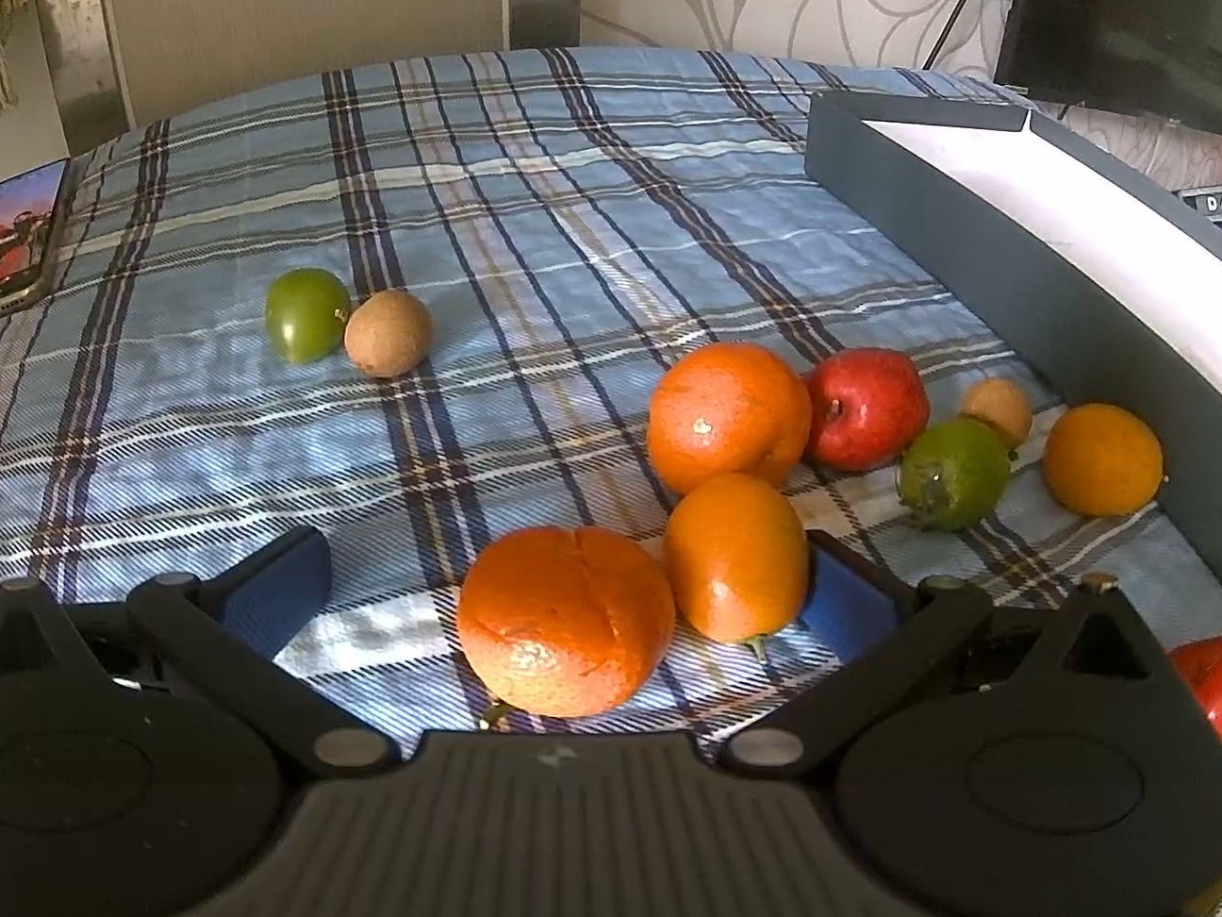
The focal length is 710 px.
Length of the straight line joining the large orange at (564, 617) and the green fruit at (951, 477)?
101 millimeters.
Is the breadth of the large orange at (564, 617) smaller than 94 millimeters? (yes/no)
Yes.
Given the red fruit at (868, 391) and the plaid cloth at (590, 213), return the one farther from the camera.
The plaid cloth.
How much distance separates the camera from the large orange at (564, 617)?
112 millimeters.
